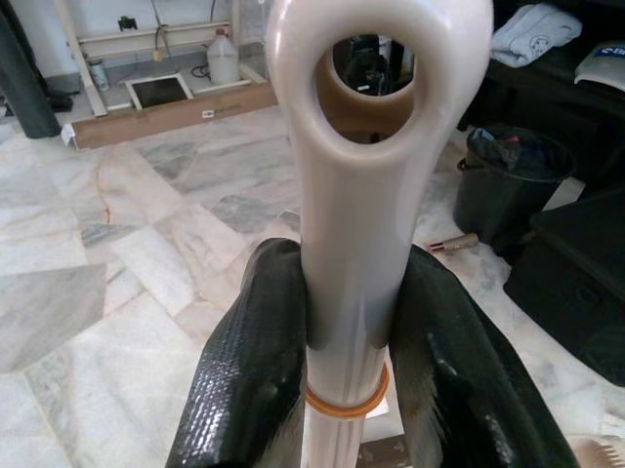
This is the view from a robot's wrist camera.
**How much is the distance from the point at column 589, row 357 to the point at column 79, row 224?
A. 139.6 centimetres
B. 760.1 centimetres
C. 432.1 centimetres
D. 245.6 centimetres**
A

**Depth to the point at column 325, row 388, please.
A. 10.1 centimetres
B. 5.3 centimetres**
A

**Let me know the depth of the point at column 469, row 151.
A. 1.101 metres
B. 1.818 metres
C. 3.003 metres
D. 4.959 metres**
A

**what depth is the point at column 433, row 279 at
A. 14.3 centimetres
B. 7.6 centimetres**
B

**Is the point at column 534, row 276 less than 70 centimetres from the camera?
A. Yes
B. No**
B

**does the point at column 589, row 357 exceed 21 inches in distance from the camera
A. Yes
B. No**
A

